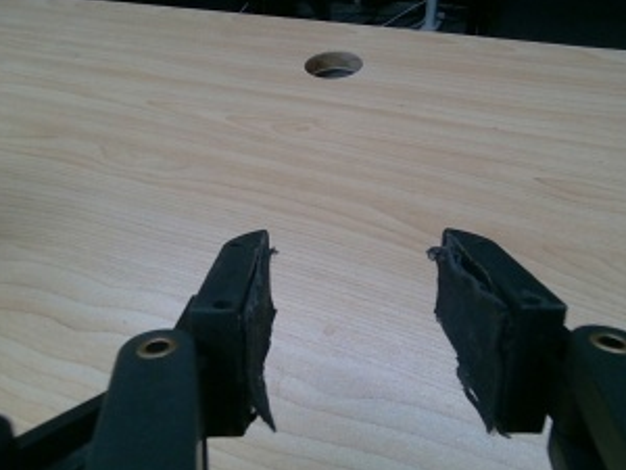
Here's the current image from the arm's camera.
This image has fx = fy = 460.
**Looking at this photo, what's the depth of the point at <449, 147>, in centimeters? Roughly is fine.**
30 centimeters

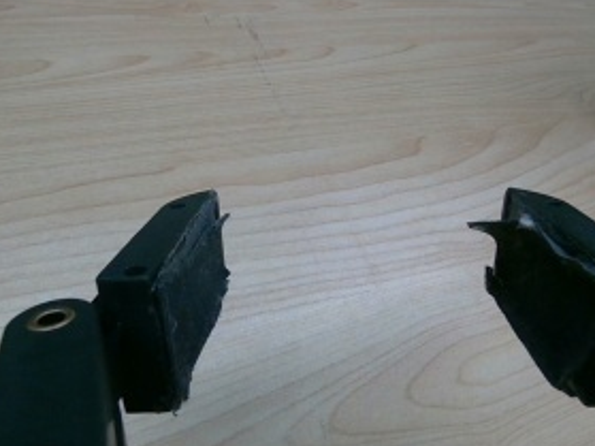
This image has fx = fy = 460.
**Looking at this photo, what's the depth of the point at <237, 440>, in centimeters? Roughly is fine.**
15 centimeters

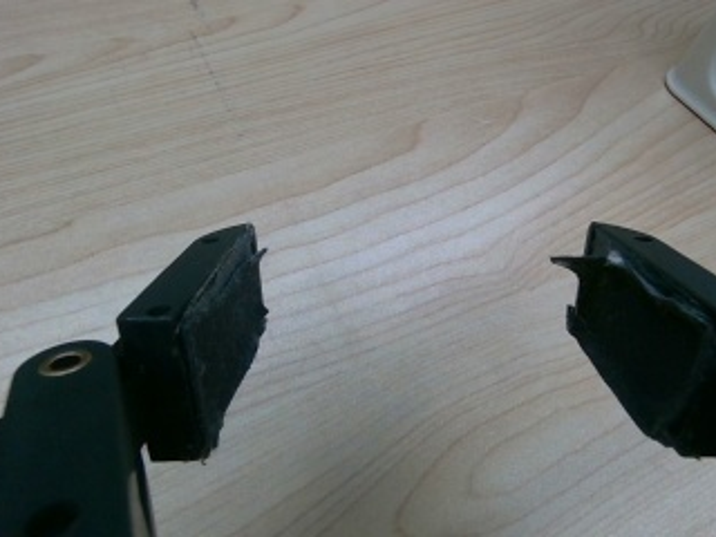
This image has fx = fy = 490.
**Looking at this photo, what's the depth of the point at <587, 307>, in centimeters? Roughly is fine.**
10 centimeters

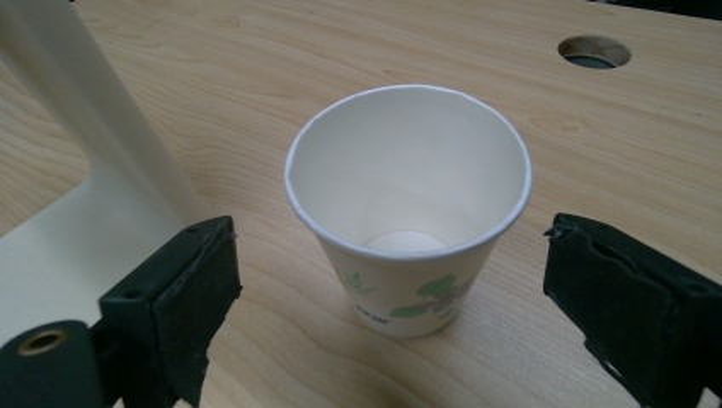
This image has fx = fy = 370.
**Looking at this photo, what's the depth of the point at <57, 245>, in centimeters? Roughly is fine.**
19 centimeters

